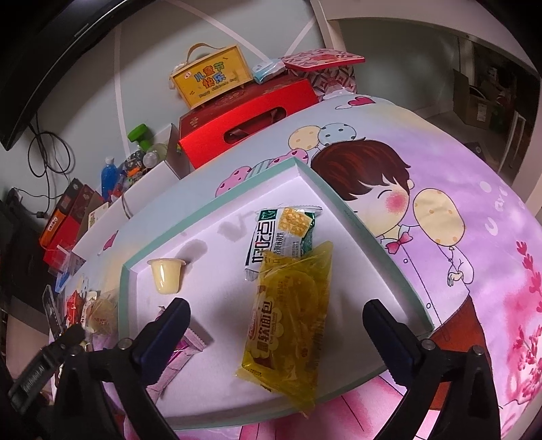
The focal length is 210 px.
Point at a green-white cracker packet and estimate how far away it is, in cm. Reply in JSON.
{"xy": [281, 234], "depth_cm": 18.4}
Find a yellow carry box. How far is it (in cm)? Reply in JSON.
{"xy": [210, 80], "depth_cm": 43.1}
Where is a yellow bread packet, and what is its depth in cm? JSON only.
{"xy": [291, 311], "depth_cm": 12.9}
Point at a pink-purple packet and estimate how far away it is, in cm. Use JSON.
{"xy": [185, 352], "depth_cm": 16.5}
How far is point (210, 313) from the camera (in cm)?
19.6
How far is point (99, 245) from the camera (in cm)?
41.3
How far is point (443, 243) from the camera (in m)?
0.143
